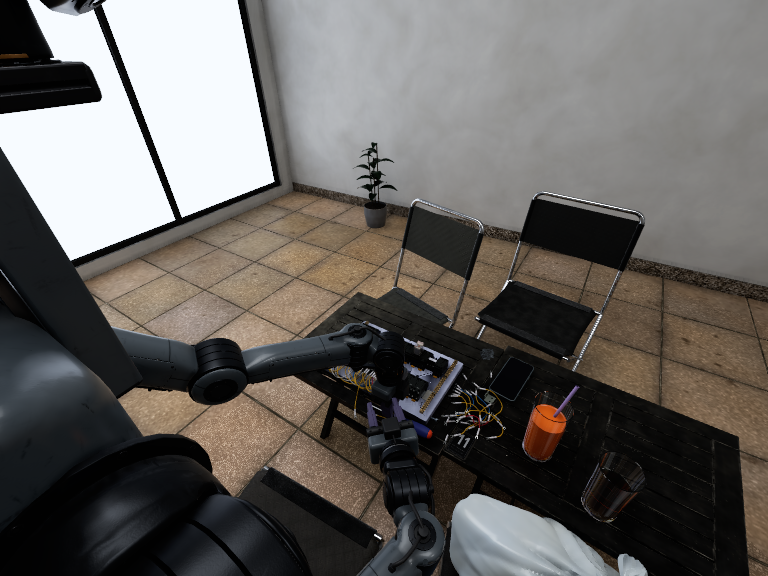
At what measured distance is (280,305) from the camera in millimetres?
2097

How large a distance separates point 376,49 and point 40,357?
2.876 m

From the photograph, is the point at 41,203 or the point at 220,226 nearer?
the point at 41,203

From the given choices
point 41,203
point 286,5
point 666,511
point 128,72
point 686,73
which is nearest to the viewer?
point 666,511

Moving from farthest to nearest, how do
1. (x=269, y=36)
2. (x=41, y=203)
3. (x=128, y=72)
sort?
(x=269, y=36), (x=128, y=72), (x=41, y=203)

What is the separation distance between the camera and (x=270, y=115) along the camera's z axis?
319.5cm

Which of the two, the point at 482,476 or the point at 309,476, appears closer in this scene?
the point at 482,476

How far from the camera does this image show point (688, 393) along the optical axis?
1519 millimetres

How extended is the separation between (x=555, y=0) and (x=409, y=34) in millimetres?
886

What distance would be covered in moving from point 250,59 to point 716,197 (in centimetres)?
335.4

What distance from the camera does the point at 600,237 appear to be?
1.464 metres

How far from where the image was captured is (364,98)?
9.016ft

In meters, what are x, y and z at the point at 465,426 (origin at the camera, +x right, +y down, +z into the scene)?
(0.210, 0.357, 0.918)

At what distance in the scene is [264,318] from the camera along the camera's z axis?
200.2 cm

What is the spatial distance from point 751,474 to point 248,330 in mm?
2163

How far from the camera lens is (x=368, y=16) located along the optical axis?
95.63 inches

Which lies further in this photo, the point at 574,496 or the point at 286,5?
the point at 286,5

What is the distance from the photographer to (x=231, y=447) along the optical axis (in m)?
1.369

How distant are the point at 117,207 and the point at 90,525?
2916 mm

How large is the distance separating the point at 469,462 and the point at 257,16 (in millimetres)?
3463

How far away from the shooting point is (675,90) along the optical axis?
5.880 ft

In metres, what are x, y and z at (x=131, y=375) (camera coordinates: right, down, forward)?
(-0.237, 0.082, 0.334)

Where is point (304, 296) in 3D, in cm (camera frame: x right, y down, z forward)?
(-48.3, 5.2, 216.5)
